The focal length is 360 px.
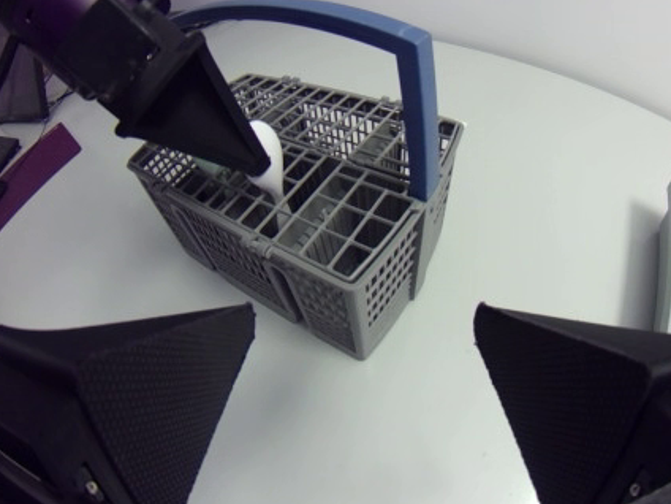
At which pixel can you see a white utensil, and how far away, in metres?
[274, 164], 0.183 metres

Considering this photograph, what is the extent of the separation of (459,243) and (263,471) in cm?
25.1

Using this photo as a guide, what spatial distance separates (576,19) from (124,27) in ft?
2.140

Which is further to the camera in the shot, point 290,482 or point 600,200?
point 600,200

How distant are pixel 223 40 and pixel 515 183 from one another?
733 millimetres

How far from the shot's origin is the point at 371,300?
0.632 ft

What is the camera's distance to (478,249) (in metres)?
0.305

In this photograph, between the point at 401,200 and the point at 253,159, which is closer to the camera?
the point at 253,159

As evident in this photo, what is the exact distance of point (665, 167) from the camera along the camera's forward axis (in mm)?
333

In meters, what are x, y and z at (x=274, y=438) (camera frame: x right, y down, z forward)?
(-0.046, 0.135, 0.233)

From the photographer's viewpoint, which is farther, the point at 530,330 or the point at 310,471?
the point at 310,471

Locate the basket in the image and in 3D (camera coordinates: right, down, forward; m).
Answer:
[336, 232], at (0.000, -0.010, 0.187)

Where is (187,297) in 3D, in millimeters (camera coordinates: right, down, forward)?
(-137, 43, 312)

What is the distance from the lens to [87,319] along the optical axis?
0.308 metres

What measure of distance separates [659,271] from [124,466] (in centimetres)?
40.8

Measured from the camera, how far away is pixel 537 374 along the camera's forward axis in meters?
0.067

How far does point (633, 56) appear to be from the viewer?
0.380 meters

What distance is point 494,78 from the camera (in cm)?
48.4

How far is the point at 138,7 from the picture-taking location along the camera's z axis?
9.4cm
